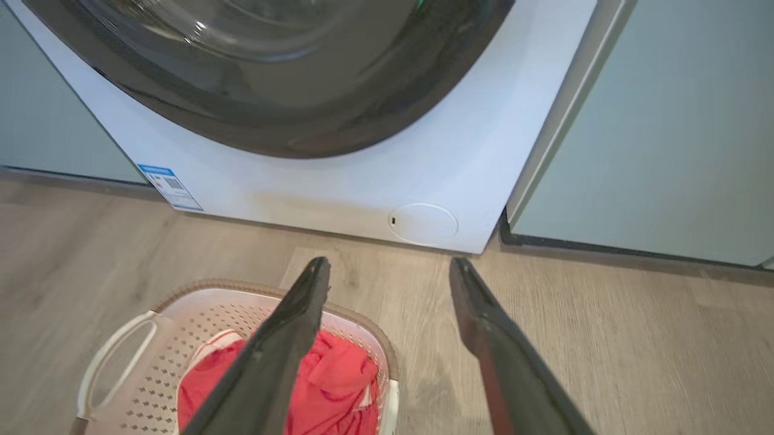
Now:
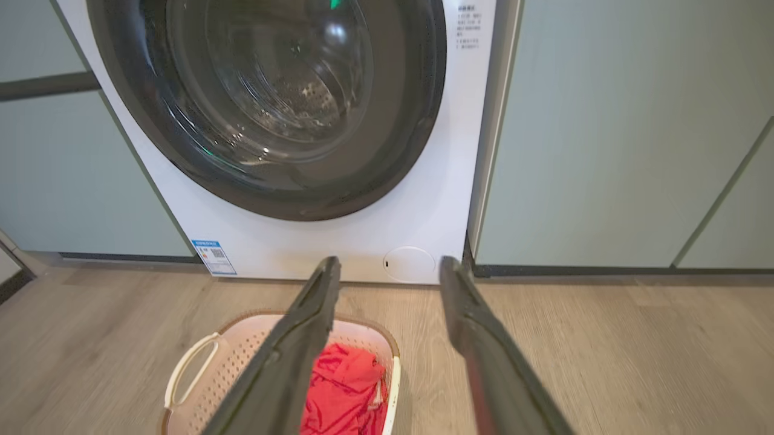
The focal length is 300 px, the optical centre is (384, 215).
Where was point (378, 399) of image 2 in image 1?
[366, 401]
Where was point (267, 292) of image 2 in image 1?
[242, 237]
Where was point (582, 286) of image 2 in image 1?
[633, 270]
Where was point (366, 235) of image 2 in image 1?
[368, 185]
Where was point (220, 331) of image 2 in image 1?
[158, 308]
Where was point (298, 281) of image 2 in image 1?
[282, 227]
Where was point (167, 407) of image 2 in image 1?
[81, 415]
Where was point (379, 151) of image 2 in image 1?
[402, 57]
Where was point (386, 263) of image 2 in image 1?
[392, 220]
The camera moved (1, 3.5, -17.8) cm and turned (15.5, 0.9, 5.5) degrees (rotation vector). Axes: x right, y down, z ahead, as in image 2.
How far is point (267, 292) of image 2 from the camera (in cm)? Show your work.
In image 1: (242, 237)
Lens distortion: small
Corrected for the turn = (242, 237) rotated by (-15.5, -0.9, -5.5) degrees = (234, 338)
Parallax in y = 338 - 292 = 46 px
Pixels from centre = 338 - 215 = 123 px
Depth = (focal length · move down - pixels from centre · move ahead) / parallax = (300 · 3.5 - 123 · (-17.8)) / 46 = (1050 - (-2189.4)) / 46 = 3239.4 / 46 = 70.4 cm
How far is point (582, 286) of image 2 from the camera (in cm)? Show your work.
In image 1: (633, 270)
Lens distortion: too large to triangulate
Estimated depth ≈ 68.4 cm
